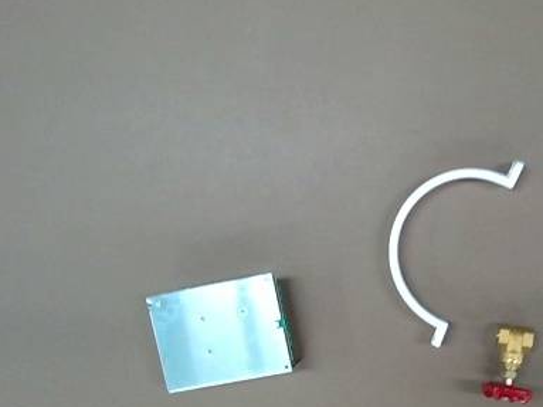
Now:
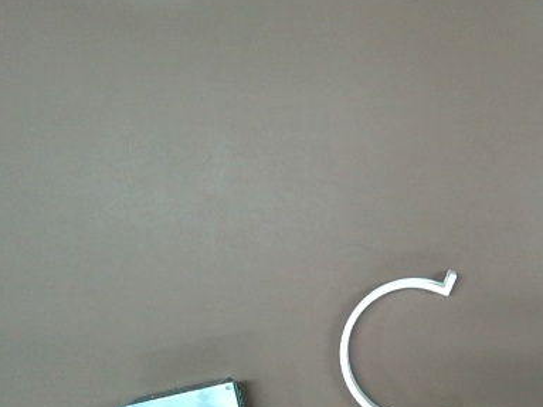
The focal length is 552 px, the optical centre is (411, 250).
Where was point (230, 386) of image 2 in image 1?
[269, 278]
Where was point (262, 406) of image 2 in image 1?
[303, 305]
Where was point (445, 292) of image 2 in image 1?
[509, 185]
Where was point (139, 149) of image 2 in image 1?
[176, 19]
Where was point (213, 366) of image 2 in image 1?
[252, 258]
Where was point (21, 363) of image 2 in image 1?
[56, 249]
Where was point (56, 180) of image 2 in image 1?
[89, 53]
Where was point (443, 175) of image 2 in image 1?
[511, 51]
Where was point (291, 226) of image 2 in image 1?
[339, 107]
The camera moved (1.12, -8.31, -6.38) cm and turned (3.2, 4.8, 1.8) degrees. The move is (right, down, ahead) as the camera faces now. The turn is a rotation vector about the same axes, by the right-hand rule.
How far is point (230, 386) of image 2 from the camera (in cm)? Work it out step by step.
Match in image 1: (269, 278)
Lens distortion: small
Without the rotation = (269, 278) rotated by (-3.2, -4.8, -1.8) degrees = (219, 315)
Shift in y = 315 - 386 = -71 px
Pixels from centre = 315 - 250 = 65 px
Depth = (focal length · move down - pixels from centre · move ahead) / shift = (552 · (-8.31) - 65 · (-6.38)) / (-71) = (-4587.12 - (-414.7)) / (-71) = -4172.42 / (-71) = 58.8 cm
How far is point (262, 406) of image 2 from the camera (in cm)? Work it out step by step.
Match in image 1: (303, 305)
Lens distortion: small
Without the rotation = (303, 305) rotated by (-3.2, -4.8, -1.8) degrees = (255, 342)
Shift in y = 342 - 406 = -64 px
Pixels from centre = 342 - 250 = 92 px
Depth = (focal length · move down - pixels from centre · move ahead) / shift = (552 · (-8.31) - 92 · (-6.38)) / (-64) = (-4587.12 - (-586.96)) / (-64) = -4000.16 / (-64) = 62.5 cm
